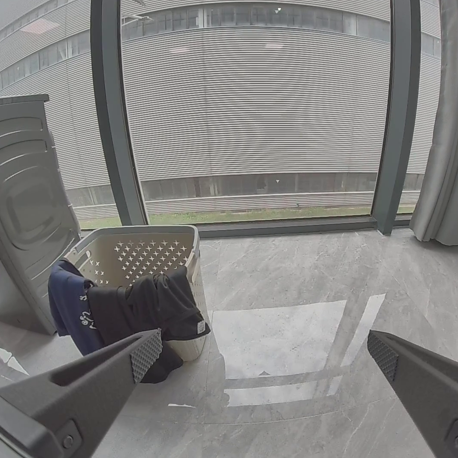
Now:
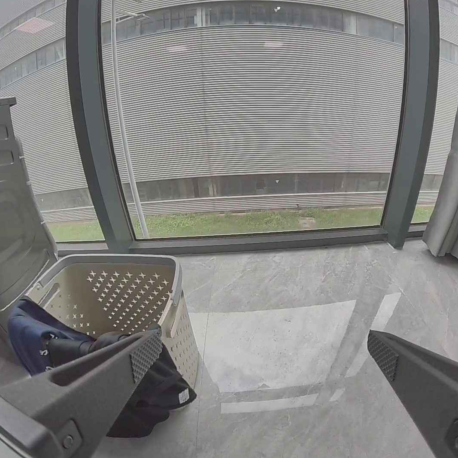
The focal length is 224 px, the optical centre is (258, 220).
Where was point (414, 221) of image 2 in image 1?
[400, 211]
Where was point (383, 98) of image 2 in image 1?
[376, 97]
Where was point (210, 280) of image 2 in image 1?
[217, 259]
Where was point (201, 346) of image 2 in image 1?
[210, 310]
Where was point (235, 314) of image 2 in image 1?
[240, 285]
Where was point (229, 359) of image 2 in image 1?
[234, 320]
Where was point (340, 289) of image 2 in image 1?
[332, 266]
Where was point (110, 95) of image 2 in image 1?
[128, 96]
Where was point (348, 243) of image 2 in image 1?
[341, 230]
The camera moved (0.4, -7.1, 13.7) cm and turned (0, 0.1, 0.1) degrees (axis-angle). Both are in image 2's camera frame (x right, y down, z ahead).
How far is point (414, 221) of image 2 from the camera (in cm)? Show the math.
In image 1: (400, 211)
Lens distortion: too large to triangulate
Depth by eye: about 119.1 cm
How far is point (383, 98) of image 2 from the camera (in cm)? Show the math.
In image 1: (376, 97)
Lens distortion: too large to triangulate
Depth by eye: about 92.0 cm
